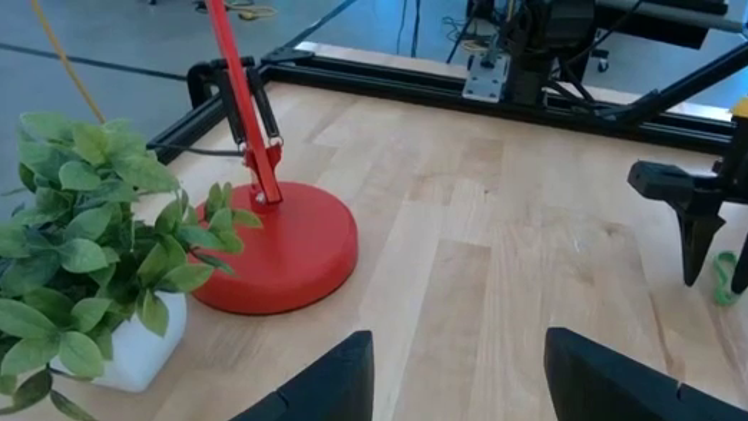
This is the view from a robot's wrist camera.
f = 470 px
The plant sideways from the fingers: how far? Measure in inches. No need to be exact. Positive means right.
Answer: -7
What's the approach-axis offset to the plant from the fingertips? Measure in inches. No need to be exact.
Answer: 3
